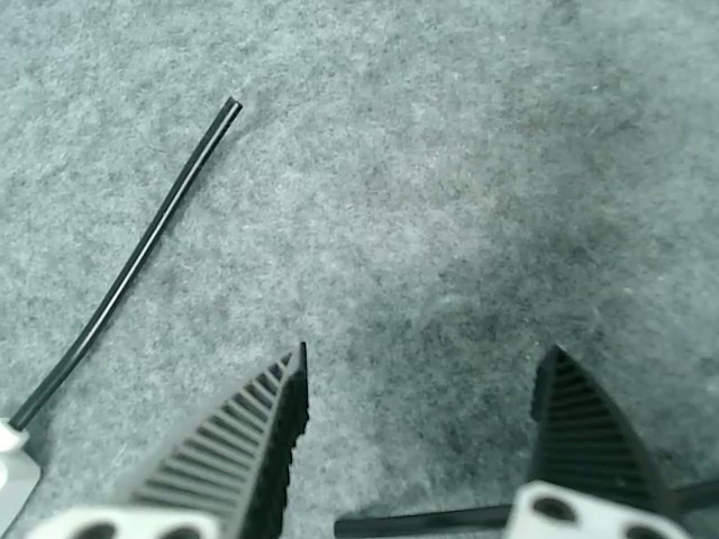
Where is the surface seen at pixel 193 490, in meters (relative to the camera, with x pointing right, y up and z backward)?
(-0.028, -0.037, -0.087)

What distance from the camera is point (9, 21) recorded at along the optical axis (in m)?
0.23

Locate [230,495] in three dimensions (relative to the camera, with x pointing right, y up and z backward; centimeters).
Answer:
(-2.1, -3.8, -8.5)

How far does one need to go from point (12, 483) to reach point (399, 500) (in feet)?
0.42

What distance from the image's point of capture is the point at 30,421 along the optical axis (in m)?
0.19

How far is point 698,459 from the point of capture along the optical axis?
0.14 meters

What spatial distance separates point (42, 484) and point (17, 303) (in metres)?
0.07

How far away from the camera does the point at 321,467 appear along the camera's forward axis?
0.17 m

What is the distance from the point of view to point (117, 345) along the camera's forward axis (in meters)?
0.19

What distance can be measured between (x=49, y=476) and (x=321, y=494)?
106 mm

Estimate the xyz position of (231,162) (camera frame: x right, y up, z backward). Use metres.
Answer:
(-0.048, 0.042, -0.193)

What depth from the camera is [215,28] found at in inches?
8.06

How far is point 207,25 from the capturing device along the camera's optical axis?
20.6cm

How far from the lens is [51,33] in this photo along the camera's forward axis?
0.730 ft

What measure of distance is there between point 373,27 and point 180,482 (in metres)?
0.17

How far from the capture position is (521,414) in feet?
0.51
